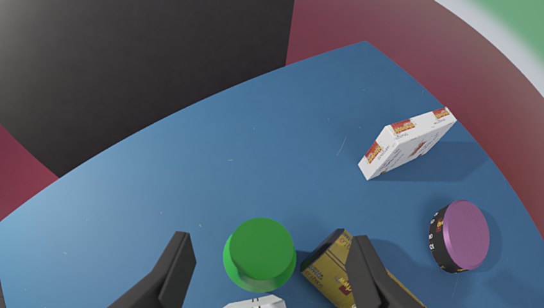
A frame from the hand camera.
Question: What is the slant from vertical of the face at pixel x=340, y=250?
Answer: 85°

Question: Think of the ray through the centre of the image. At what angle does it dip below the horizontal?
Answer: 58°

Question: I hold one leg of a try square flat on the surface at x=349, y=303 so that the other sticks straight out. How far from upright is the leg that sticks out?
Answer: 54°

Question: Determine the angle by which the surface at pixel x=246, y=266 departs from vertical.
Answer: 90°

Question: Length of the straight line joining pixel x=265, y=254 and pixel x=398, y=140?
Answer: 0.16m

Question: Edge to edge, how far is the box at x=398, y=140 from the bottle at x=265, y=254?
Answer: 0.13m

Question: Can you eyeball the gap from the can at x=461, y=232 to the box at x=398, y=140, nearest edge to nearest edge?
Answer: 0.08m

